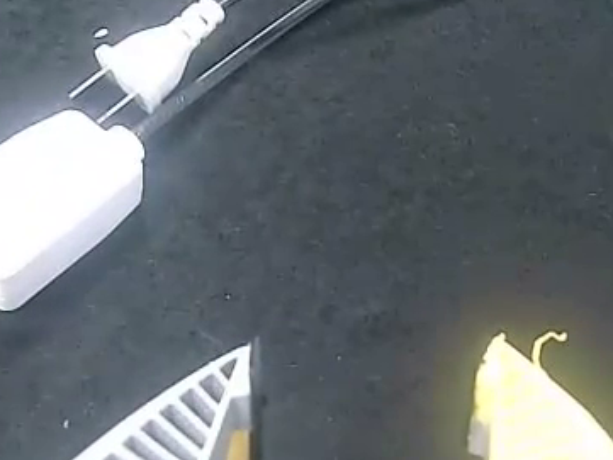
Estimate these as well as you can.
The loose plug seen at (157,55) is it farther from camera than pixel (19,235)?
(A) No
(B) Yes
B
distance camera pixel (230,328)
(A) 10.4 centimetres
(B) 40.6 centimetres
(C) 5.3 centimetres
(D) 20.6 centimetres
D
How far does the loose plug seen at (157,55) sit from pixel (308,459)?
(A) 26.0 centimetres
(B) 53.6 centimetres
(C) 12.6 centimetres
C
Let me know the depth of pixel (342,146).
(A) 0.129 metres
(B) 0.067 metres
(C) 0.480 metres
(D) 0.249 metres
D
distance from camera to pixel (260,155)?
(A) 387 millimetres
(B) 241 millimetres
B
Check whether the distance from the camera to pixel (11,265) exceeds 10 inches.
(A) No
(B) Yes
A
